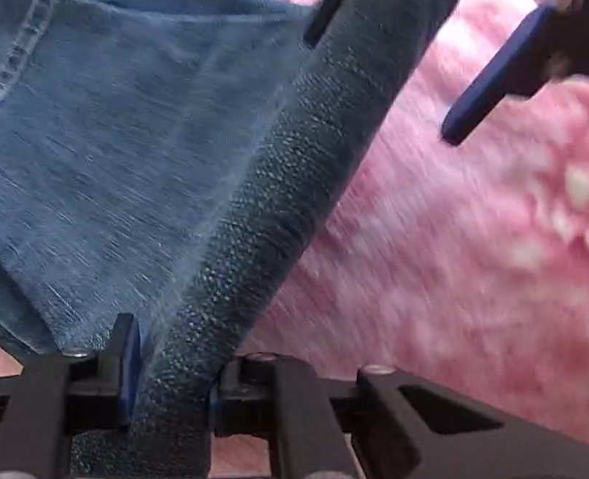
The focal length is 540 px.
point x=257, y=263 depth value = 12.0 cm
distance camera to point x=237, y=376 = 11.0 cm
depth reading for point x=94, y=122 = 28.5 cm
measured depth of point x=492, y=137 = 24.2 cm
